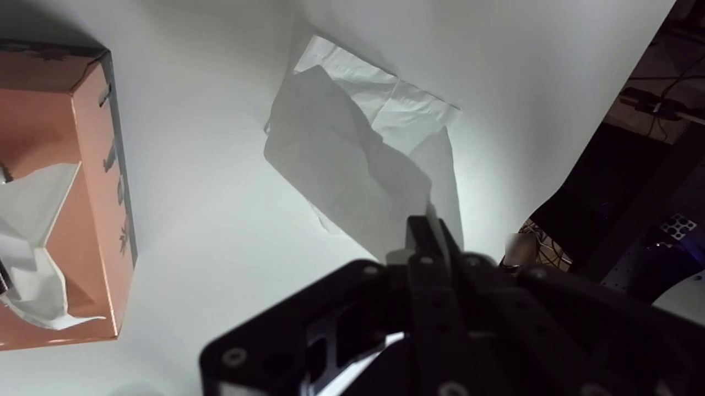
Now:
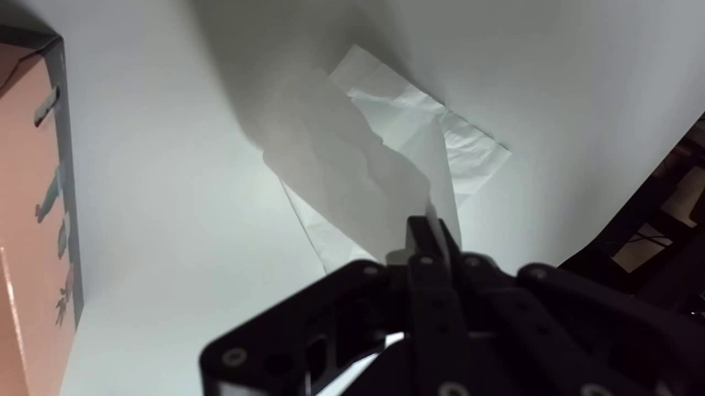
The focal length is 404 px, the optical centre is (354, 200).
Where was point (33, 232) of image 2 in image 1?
[103, 179]
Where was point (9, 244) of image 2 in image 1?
[90, 177]
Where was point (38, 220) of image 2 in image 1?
[105, 170]
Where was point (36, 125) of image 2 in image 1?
[100, 106]
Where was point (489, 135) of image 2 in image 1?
[440, 98]
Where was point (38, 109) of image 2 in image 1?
[100, 96]
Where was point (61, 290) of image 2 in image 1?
[122, 229]
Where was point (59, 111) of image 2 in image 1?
[111, 100]
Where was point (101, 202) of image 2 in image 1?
[144, 169]
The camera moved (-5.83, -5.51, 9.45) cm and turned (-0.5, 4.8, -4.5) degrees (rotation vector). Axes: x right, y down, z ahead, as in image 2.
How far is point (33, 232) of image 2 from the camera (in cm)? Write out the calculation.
Same point in image 1: (103, 179)
Lens distortion: small
Corrected for the turn = (103, 179) rotated by (0.5, -4.8, 4.5) degrees = (56, 152)
Shift in y = 152 - 232 = -80 px
Pixels from centre = 152 - 200 = -48 px
Depth = (focal length × move down - pixels from centre × move ahead) / shift = (404 × (-5.51) - (-48) × 9.45) / (-80) = (-2226.04 - (-453.6)) / (-80) = -1772.44 / (-80) = 22.2 cm
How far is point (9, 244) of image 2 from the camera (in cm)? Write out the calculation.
Same point in image 1: (90, 177)
Lens distortion: small
Corrected for the turn = (90, 177) rotated by (0.5, -4.8, 4.5) degrees = (42, 149)
Shift in y = 149 - 244 = -95 px
Pixels from centre = 149 - 200 = -51 px
Depth = (focal length × move down - pixels from centre × move ahead) / shift = (404 × (-5.51) - (-51) × 9.45) / (-95) = (-2226.04 - (-481.95)) / (-95) = -1744.09 / (-95) = 18.4 cm
